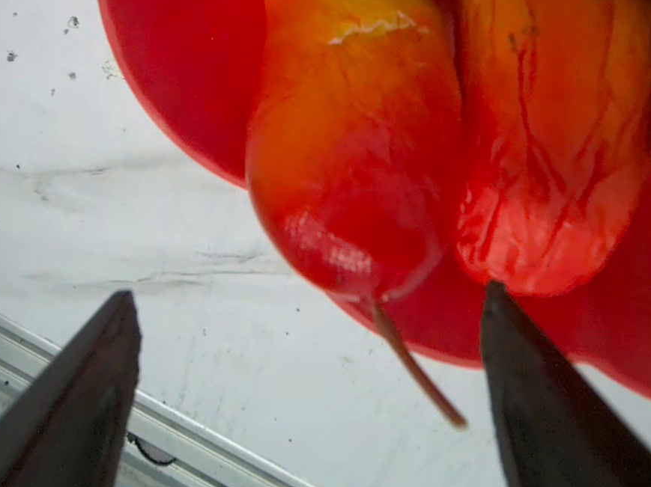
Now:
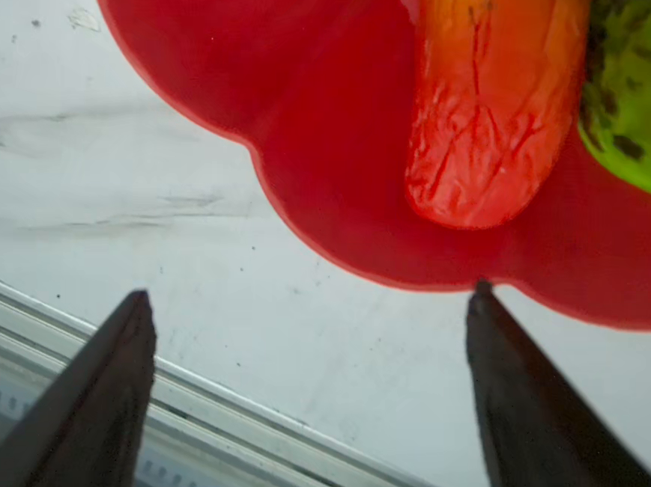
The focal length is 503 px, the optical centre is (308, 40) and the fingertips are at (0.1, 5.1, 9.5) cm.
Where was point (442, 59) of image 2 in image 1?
[483, 96]
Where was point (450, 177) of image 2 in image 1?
[504, 234]
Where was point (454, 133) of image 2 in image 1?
[504, 181]
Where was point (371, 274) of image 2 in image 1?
[420, 345]
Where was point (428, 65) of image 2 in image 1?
[467, 104]
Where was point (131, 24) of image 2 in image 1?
[144, 70]
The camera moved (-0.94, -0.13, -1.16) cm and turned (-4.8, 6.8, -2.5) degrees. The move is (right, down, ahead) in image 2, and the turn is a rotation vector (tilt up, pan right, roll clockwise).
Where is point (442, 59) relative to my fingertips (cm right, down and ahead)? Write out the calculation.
Same point in image 1: (483, 96)
Lens distortion: small
Without the rotation = (483, 96) rotated by (4.8, -6.8, 2.5) degrees = (416, 58)
Disparity in x = 416 − 442 = -26 px
Pixels from centre = 416 − 308 = 108 px
Depth = (focal length × move right − pixels from centre × move ahead) ÷ disparity = (503 × (-0.94) − 108 × (-1.16)) ÷ (-26) = (-472.82 − (-125.28)) ÷ (-26) = -347.54 ÷ (-26) = 13.4 cm
Right of the camera = (x − centre x) × depth ÷ focal length = (442 − 308) × 13.4 ÷ 503 = 3.6 cm
Down from the camera = (y − centre y) × depth ÷ focal length = (59 − 40) × 13.4 ÷ 503 = 0.5 cm
From the fingertips = (right, down, depth) − fingertips = (3.6, 0.5, 13.4) − (0.1, 5.1, 9.5) = (3.5, -4.6, 3.9) cm
Is that point where the fingertips would close? no
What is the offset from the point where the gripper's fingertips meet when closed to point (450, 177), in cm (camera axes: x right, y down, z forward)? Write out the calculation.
Same point in image 1: (504, 234)
Lens distortion: small
Without the rotation = (504, 234) rotated by (4.8, -6.8, 2.5) degrees = (426, 187)
Disparity in x = 426 − 450 = -24 px
Pixels from centre = 426 − 308 = 118 px
Depth = (focal length × move right − pixels from centre × move ahead) ÷ disparity = (503 × (-0.94) − 118 × (-1.16)) ÷ (-24) = (-472.82 − (-136.88)) ÷ (-24) = -335.94 ÷ (-24) = 14.0 cm
Right of the camera ≈ 4.0 cm
Down from the camera ≈ 3.6 cm
From the fingertips = (right, down, depth) − fingertips = (4.0, 3.6, 14.0) − (0.1, 5.1, 9.5) = (3.9, -1.5, 4.5) cm
Is that point where the fingertips would close? no
